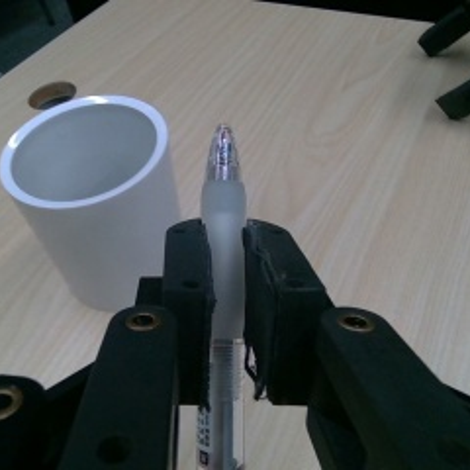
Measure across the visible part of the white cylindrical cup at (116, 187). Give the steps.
Actual size ≈ 7.9 cm
Endpoints: (39, 238), (170, 152)
Size in pixels = sqrt((170 - 39)^2 + (238 - 152)^2) = 157 px
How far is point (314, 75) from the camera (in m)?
0.395
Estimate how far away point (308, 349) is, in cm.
8.0
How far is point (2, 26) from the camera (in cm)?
217.6
